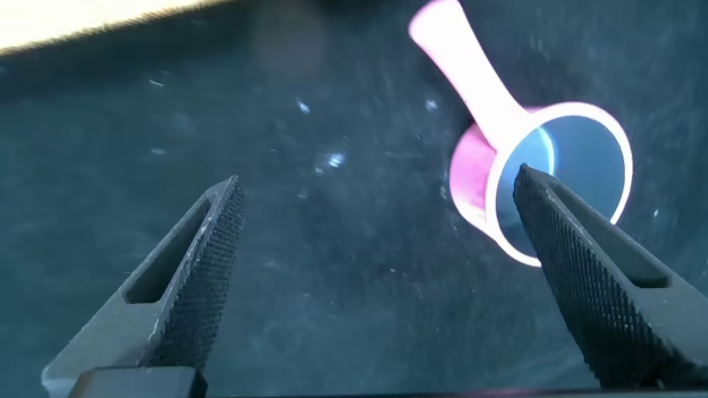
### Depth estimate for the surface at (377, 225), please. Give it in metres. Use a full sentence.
The surface at (377, 225) lies at roughly 0.227m from the camera.

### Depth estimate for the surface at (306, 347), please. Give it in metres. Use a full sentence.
The surface at (306, 347) lies at roughly 0.236m from the camera.

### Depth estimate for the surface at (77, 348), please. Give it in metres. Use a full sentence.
The surface at (77, 348) lies at roughly 0.065m from the camera.

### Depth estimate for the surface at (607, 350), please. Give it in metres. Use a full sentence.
The surface at (607, 350) lies at roughly 0.078m from the camera.

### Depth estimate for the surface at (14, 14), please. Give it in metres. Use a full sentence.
The surface at (14, 14) lies at roughly 0.159m from the camera.

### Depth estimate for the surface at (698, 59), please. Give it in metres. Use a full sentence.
The surface at (698, 59) lies at roughly 0.252m from the camera.

